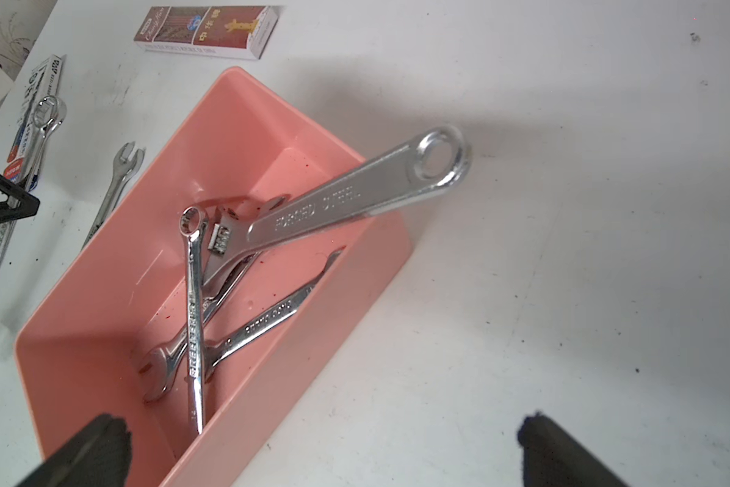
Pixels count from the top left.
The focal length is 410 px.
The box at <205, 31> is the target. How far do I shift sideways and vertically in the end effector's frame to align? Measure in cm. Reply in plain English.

The sideways and vertical offset from the gripper's axis to the box at <205, 31> is 11.4 cm left and 4.7 cm up.

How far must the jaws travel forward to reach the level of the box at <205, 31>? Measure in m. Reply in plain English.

The axial distance from the jaws to the box at <205, 31> is 0.398 m.

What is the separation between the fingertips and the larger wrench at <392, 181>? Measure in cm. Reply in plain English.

The distance from the fingertips to the larger wrench at <392, 181> is 10.6 cm.

